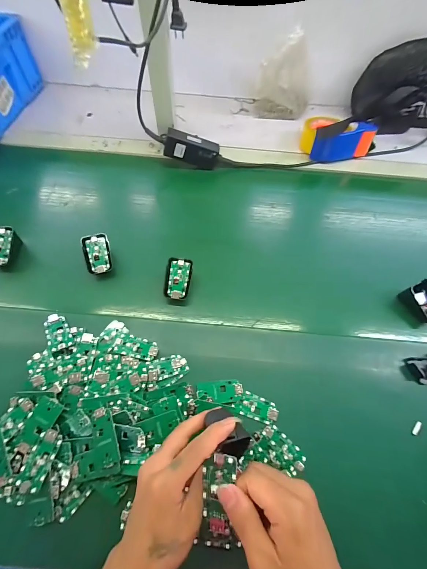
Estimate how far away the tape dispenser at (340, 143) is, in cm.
62.2
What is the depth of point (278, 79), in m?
0.618
